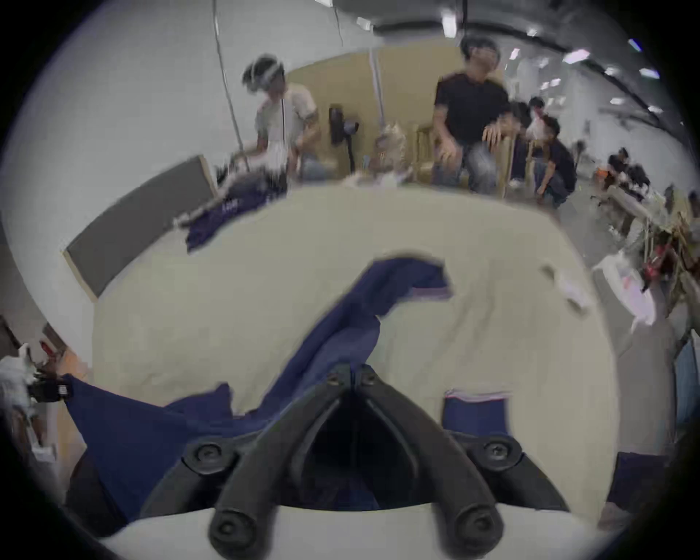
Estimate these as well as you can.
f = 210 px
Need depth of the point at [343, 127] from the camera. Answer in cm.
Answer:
142 centimeters.
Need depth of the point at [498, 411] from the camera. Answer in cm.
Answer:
15 centimeters.
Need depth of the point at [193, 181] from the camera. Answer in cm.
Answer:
113 centimeters.
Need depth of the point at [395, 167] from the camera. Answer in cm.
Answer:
144 centimeters.
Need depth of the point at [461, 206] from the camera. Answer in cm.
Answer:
61 centimeters.
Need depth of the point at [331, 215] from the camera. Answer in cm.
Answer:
65 centimeters.
